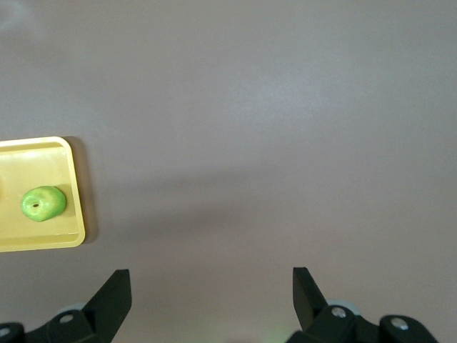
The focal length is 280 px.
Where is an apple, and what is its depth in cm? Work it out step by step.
Location: (43, 203)
Opposite edges: (38, 187), (48, 219)
Apparent size = sqrt((48 - 38)^2 + (219 - 187)^2) = 34 px
Actual size ≈ 7.4 cm
Distance = focal length * actual size / apparent size = 280 * 7.4 / 34 = 60.9 cm
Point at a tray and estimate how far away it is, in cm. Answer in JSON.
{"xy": [43, 154], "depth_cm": 65.0}
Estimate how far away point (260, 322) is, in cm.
69.1
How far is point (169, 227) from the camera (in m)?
0.665
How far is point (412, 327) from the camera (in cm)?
9.2
